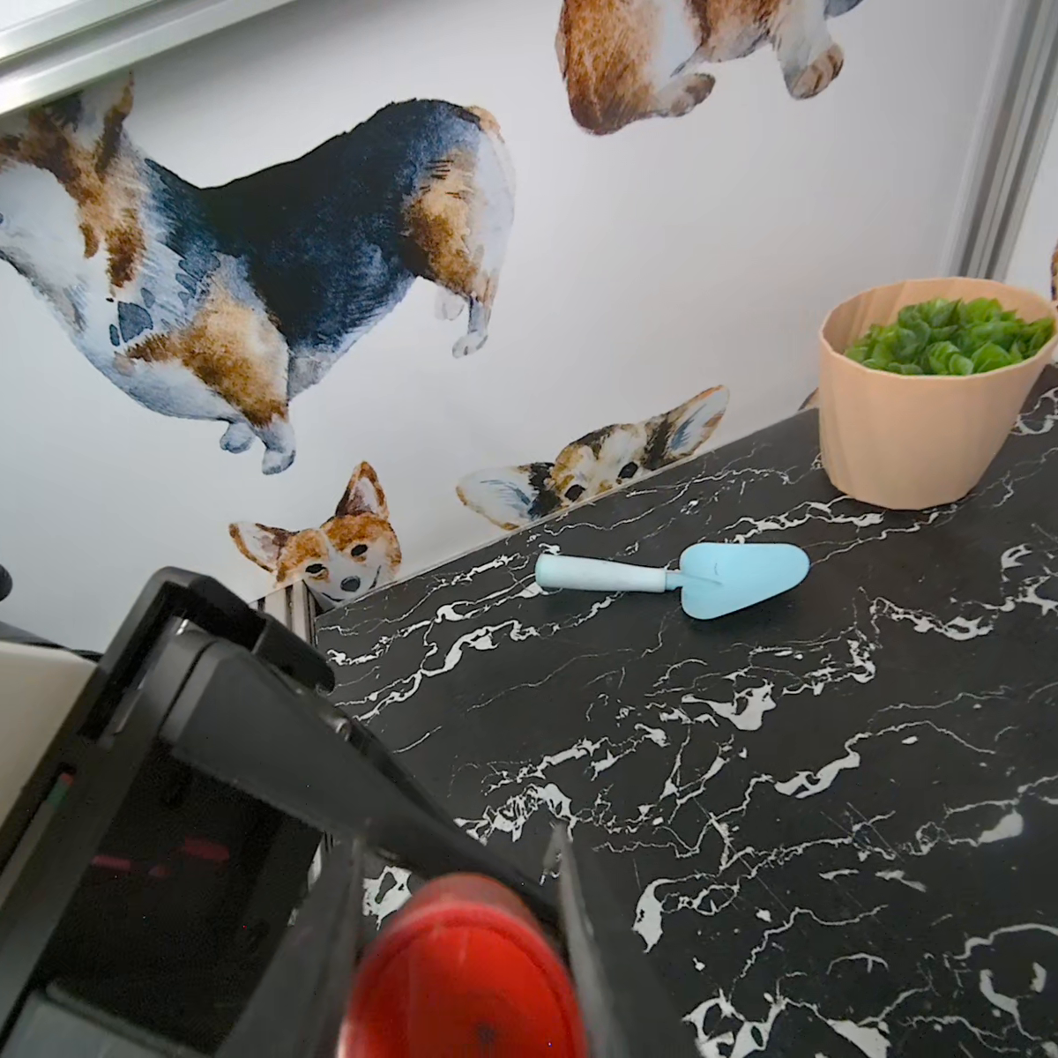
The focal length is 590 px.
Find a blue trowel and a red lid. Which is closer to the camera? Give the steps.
Blue trowel: pixel (727, 578), depth ≈ 44.4 cm
Red lid: pixel (463, 982), depth ≈ 7.9 cm
Compare the depths: 7.9 < 44.4
Answer: red lid
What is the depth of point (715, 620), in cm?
43.8
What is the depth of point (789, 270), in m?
0.532
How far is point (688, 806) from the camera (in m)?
0.356
